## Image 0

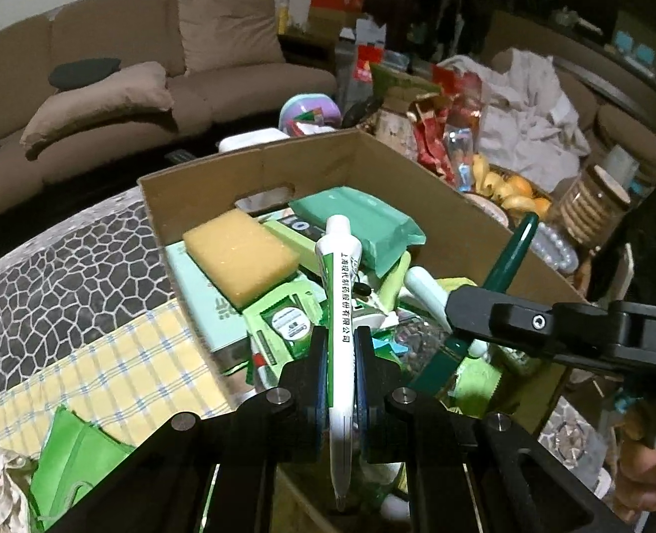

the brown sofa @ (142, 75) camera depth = 72.1 cm
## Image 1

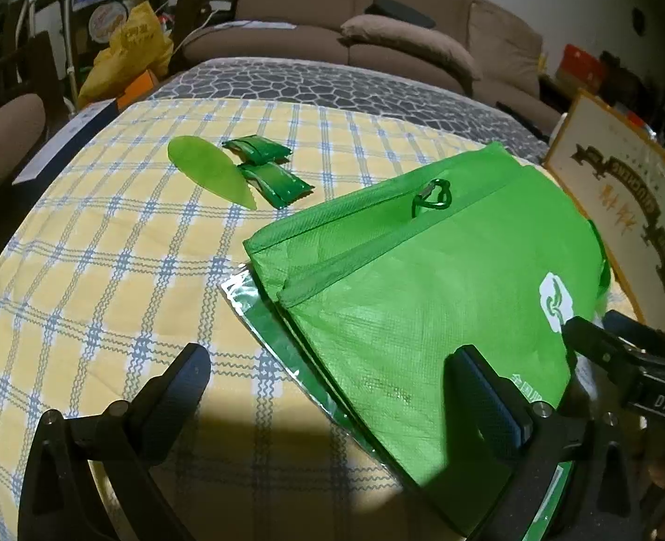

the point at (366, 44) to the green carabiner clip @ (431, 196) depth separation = 62.0 cm
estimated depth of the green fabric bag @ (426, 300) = 11.6 cm
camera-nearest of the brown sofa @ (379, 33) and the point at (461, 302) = the point at (461, 302)
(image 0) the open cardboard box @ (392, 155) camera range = 34.3 cm
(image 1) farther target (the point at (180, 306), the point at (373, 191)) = the point at (373, 191)
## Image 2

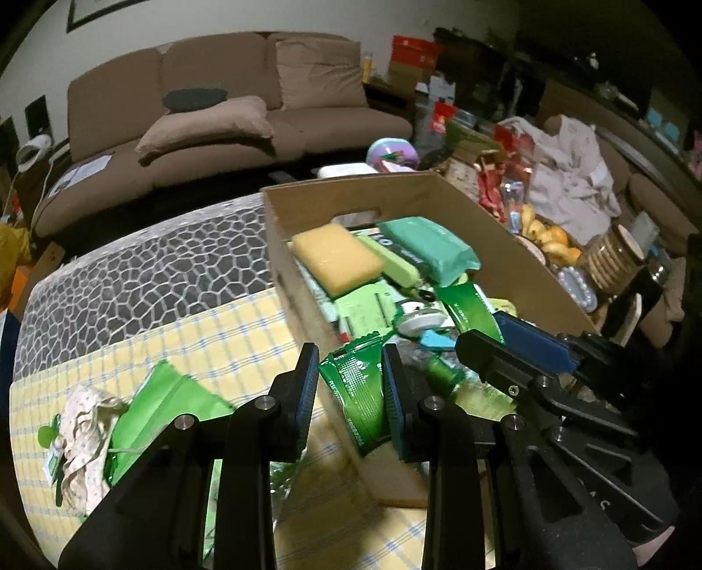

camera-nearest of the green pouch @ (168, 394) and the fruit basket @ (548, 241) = the green pouch
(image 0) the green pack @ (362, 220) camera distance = 31.7 cm
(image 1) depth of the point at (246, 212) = 16.6 cm
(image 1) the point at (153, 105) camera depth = 25.1 cm
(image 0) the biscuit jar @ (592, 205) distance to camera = 32.3 cm
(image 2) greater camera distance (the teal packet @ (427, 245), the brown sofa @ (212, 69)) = the brown sofa
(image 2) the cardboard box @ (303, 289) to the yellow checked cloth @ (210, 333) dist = 19.8 cm
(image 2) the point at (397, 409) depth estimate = 7.8 cm
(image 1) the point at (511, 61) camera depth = 106.8 cm
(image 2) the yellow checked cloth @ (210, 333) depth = 32.7 cm
